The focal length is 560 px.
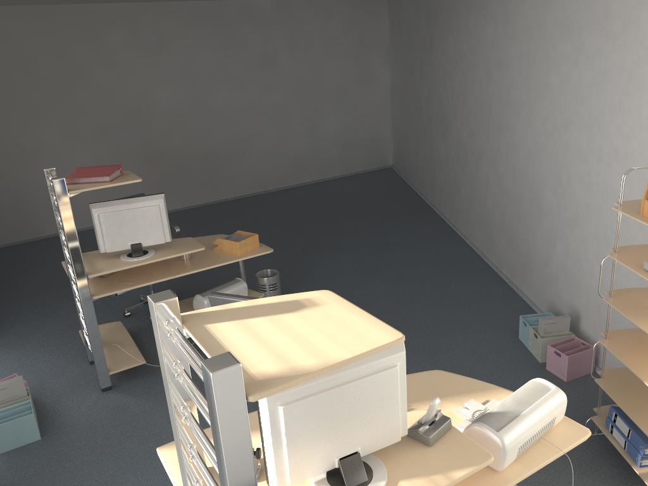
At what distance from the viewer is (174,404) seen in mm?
1738

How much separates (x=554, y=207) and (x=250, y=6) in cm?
611

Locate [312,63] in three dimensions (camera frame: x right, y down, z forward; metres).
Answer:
(-0.18, -2.98, 9.31)

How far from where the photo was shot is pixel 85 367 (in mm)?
4385

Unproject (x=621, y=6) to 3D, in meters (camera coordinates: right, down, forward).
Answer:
(1.72, -1.37, 3.25)

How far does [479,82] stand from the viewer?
223 inches

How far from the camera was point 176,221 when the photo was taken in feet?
26.8

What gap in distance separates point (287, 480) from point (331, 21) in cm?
874

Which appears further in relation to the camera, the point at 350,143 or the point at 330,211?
the point at 350,143

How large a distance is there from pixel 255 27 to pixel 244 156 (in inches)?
78.1

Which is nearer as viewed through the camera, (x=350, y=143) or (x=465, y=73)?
(x=465, y=73)

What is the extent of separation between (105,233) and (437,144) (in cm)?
475

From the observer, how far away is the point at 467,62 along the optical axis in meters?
5.96

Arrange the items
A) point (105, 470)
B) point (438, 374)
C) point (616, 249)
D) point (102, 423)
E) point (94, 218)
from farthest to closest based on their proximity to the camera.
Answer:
point (94, 218) > point (102, 423) > point (105, 470) > point (616, 249) > point (438, 374)

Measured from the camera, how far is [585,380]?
3770mm

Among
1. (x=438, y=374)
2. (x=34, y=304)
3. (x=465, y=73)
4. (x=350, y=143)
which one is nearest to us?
(x=438, y=374)

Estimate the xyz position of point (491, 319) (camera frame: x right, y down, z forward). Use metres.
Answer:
(1.39, 0.64, 4.66)

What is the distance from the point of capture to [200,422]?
3.63m

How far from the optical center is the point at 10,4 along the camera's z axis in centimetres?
686

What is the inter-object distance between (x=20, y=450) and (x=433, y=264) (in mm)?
4012

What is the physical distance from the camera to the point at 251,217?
8.07 m

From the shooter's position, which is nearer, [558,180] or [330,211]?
[558,180]

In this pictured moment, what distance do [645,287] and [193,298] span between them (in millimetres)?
3374
